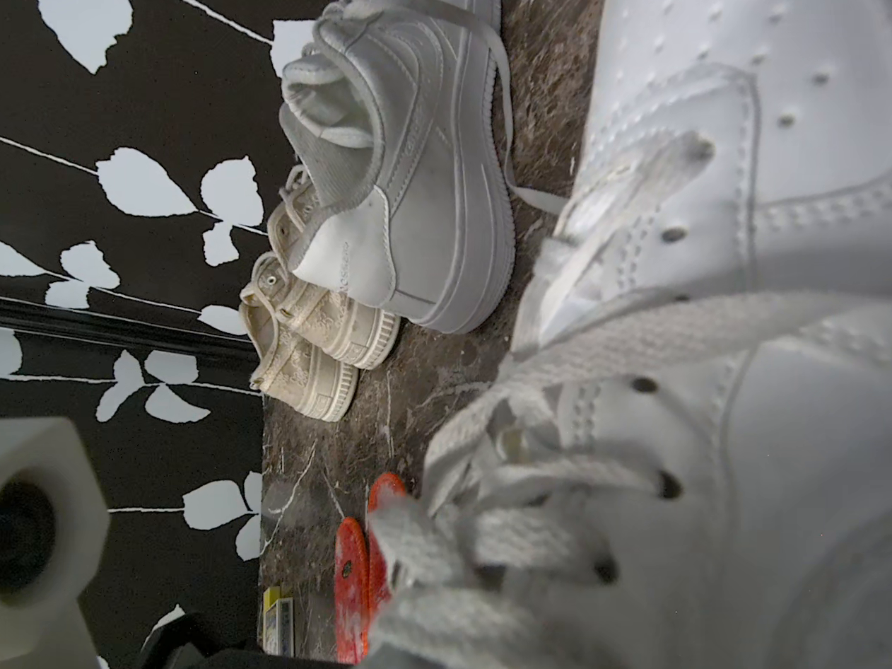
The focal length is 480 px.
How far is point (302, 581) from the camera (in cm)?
54.6
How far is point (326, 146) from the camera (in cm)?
27.9
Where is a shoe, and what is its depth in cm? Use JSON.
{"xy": [384, 116], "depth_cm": 23.2}
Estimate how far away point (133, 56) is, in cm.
45.2
